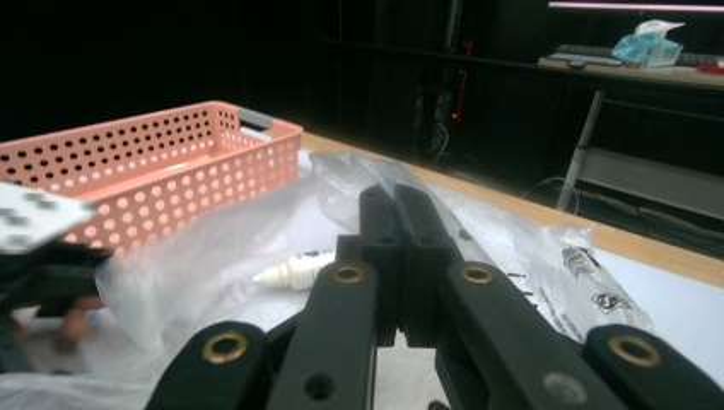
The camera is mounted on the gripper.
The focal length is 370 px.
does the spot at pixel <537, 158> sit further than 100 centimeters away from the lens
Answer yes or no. Yes.
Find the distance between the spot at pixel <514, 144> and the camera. 177.2 centimeters.
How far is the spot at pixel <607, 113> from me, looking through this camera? 139.0 centimeters.
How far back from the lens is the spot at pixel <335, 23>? 145.6 centimeters.
